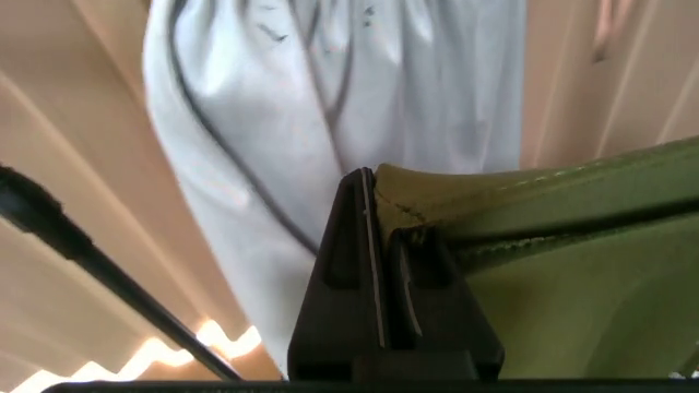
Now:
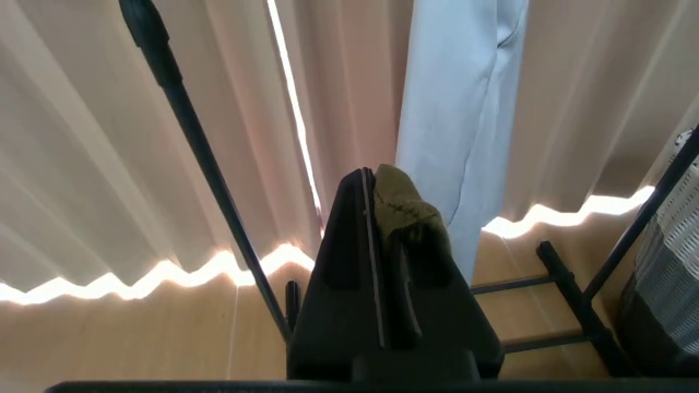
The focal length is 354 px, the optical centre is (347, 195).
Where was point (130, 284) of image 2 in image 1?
[116, 370]
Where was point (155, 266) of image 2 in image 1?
[142, 346]
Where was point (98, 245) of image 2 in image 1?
[75, 341]
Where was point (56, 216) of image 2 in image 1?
[21, 324]
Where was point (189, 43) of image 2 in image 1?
[124, 147]
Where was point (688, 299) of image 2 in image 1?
out of view
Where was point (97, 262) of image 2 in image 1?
[78, 359]
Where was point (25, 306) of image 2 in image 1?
out of view
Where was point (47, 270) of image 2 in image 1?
[25, 371]
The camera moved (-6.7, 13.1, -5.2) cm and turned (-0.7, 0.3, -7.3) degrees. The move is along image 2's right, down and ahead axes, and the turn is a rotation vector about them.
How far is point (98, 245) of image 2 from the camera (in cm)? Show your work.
Same point in image 1: (75, 341)
Lens distortion: too large to triangulate
Depth ≈ 88.6 cm
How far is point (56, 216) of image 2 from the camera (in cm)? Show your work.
Same point in image 1: (21, 324)
Lens distortion: too large to triangulate
Depth ≈ 79.7 cm
